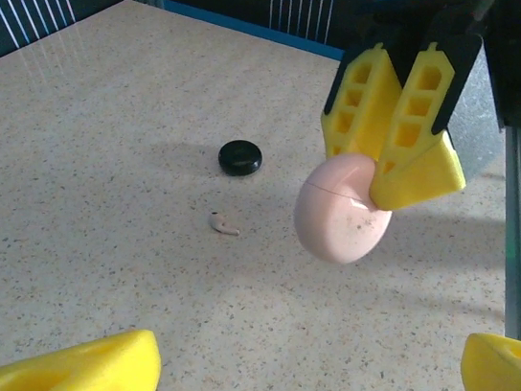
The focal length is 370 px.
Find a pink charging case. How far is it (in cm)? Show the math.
Location: (338, 216)
Edge pixels: (322, 162), (357, 259)
Size in pixels = √((357 - 322)² + (259 - 162)²) = 103 px
Actual size ≈ 4.4 cm
Distance from the camera = focal length × actual size / size in pixels = 370 × 4.4 / 103 = 15.8 cm
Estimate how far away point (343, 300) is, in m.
0.335
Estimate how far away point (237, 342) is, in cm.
29.9
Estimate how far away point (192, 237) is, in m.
0.361
